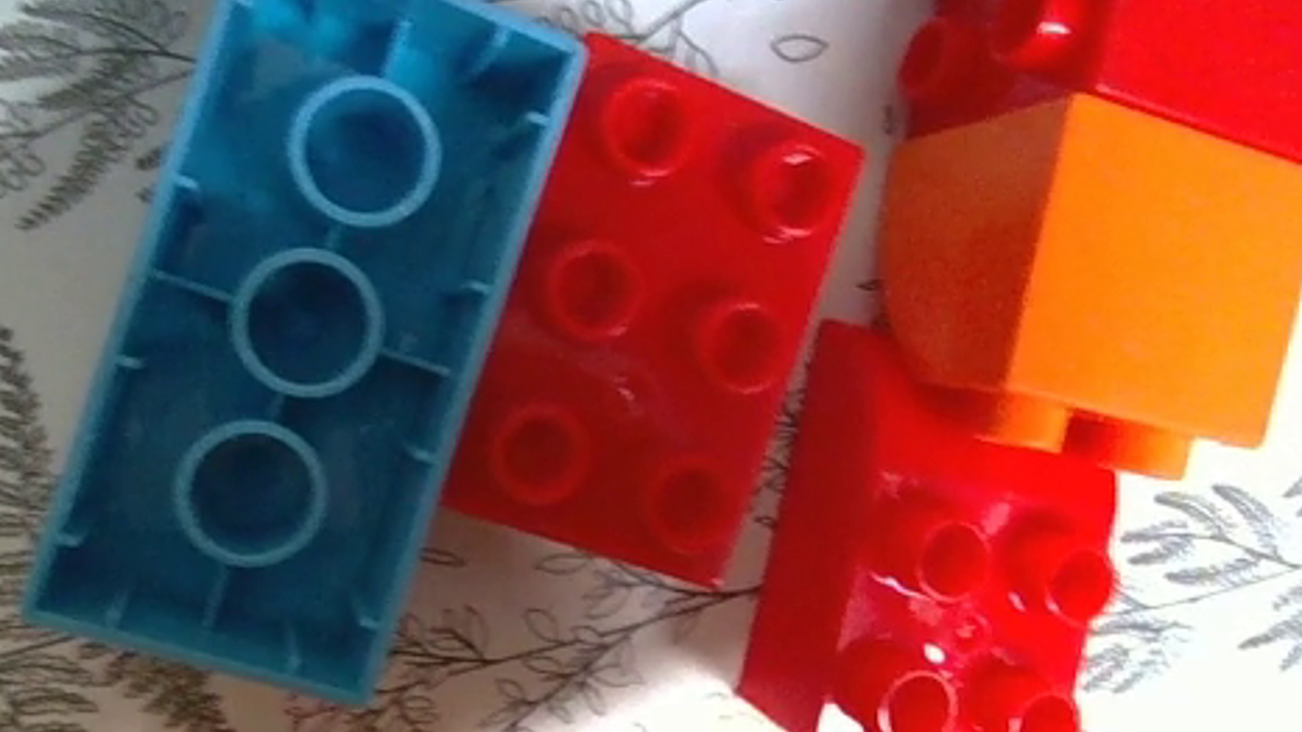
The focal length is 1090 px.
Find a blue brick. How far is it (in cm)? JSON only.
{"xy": [372, 121], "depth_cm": 9.7}
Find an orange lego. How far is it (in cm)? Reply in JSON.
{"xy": [1093, 266], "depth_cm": 10.3}
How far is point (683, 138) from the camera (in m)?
0.103
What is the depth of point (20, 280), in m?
0.111
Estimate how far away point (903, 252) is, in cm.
12.5
